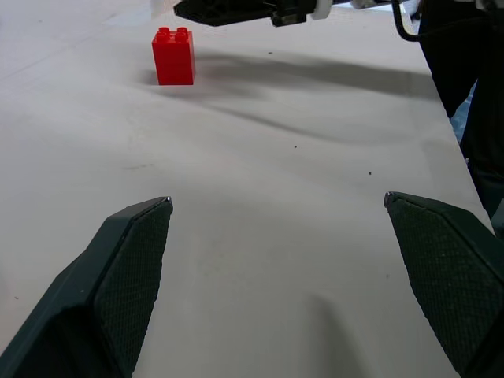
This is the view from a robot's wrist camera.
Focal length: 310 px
How far should the jaws open to grab the red cube at pixel (x=174, y=57)? Use a full sentence.
The true width of the red cube at pixel (x=174, y=57) is 3.3 centimetres.
longest dimension the red cube at pixel (x=174, y=57)
Use a full sentence.
Taking its longest dimension, the red cube at pixel (x=174, y=57) measures about 4.6 centimetres.
